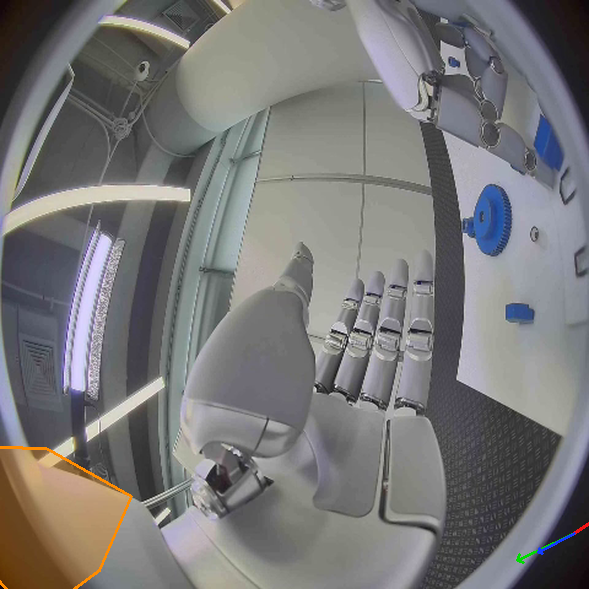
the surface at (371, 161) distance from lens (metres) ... 1.01
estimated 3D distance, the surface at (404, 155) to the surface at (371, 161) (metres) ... 0.27
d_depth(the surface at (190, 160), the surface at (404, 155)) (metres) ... 0.84
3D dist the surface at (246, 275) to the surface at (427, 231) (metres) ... 1.37
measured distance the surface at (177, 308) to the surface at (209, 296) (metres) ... 0.42
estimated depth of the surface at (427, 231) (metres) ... 0.86
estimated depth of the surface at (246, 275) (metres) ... 1.31
